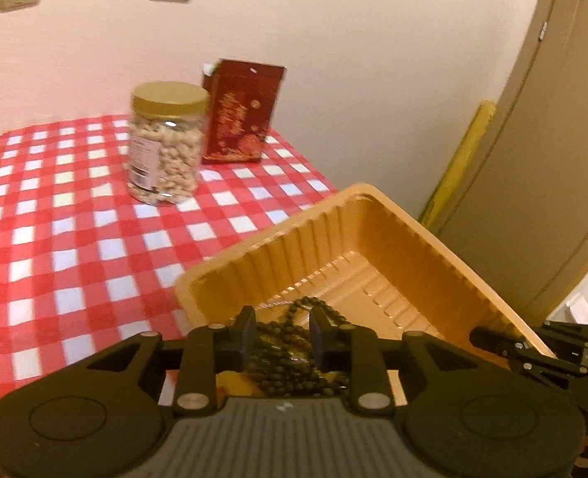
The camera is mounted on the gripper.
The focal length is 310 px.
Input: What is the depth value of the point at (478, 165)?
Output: 1310 millimetres
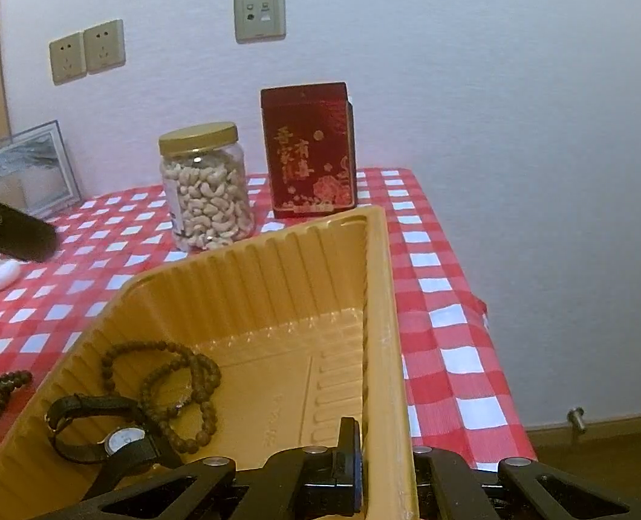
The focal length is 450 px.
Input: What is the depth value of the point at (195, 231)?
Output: 512 millimetres
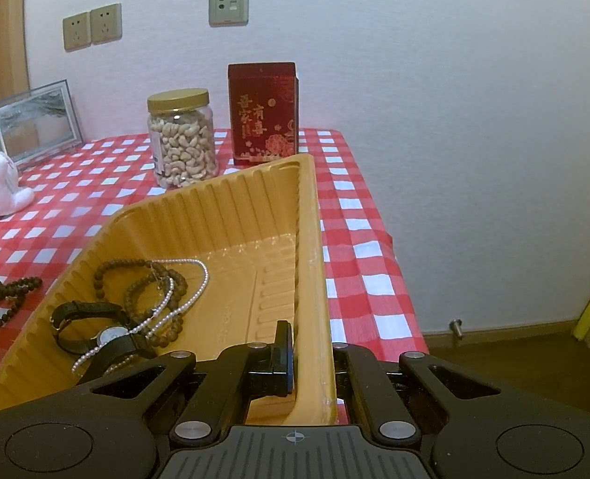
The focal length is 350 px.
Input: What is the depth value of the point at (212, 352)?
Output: 197 millimetres
